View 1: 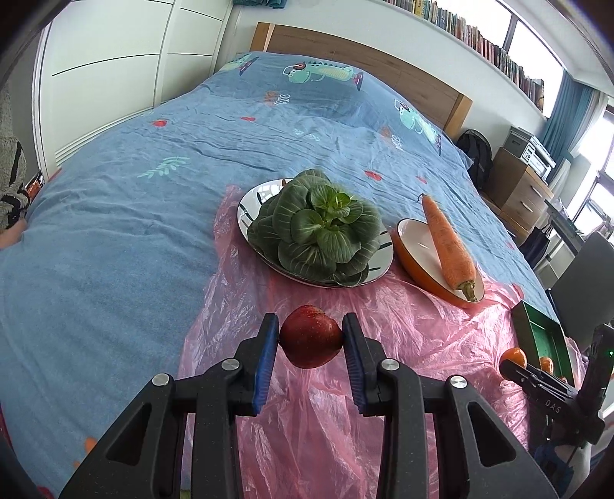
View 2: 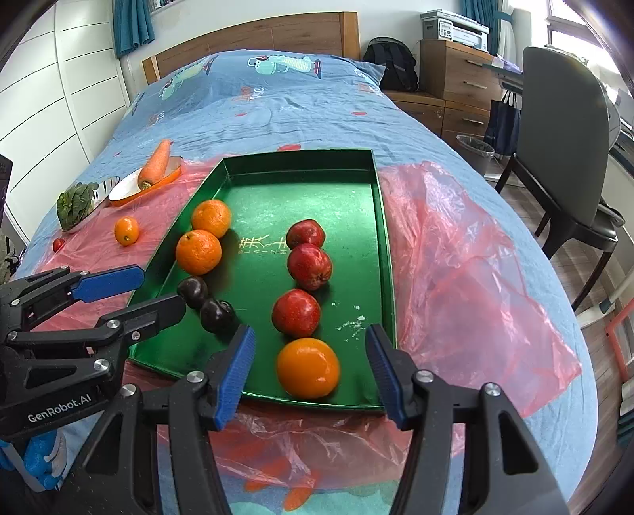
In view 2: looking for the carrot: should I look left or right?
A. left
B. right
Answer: A. left
